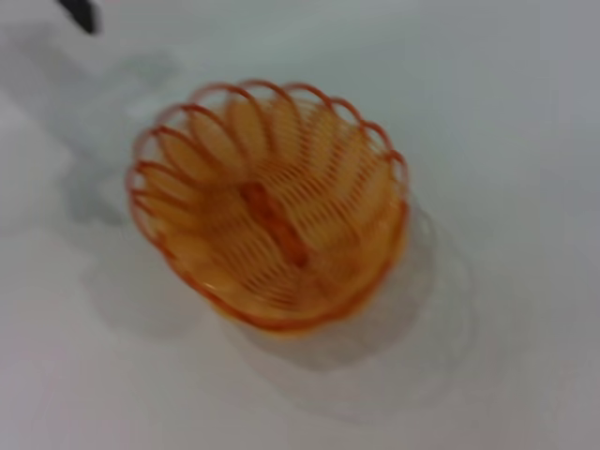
Operator: Which of the spot at x=48, y=66 or the spot at x=381, y=292 is the shorter distance from the camera?
Robot: The spot at x=381, y=292.
Operator: The spot at x=487, y=173 is further than the spot at x=163, y=390 by how much, in centimetres?
Robot: 7.5 cm.
Operator: Say whether the spot at x=366, y=154 is located less than 24 cm from the camera that shot this.
Robot: No.
Operator: Quick one: depth of the spot at x=170, y=297, in centimetres?
Robot: 33.4 cm.
Operator: Report the depth value at the spot at x=143, y=321. Use centimetres.
Robot: 32.5 cm.
Operator: How far apart, point to point, are the spot at x=381, y=292 and the spot at x=163, y=390, in centimetres?
Robot: 12.8 cm.
